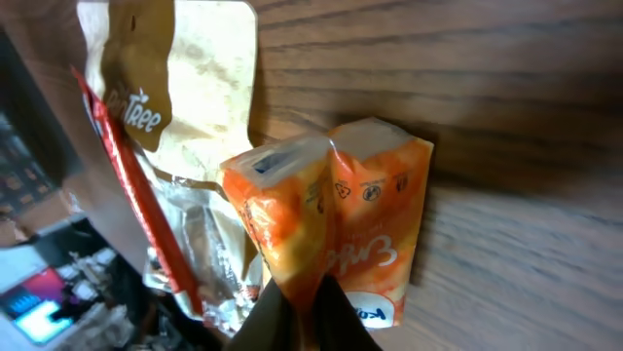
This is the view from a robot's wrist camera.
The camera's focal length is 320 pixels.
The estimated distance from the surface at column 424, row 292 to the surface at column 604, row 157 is 7.3 cm.
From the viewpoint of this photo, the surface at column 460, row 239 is 9.5 cm away.
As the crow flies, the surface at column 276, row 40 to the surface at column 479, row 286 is 10.3 cm.
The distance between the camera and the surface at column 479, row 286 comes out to 9.9 cm.
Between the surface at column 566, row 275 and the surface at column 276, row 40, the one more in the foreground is the surface at column 566, row 275.
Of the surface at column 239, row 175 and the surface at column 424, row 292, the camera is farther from the surface at column 424, row 292.
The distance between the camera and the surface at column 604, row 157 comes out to 6.3 cm.
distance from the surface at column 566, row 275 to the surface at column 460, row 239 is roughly 2.6 cm
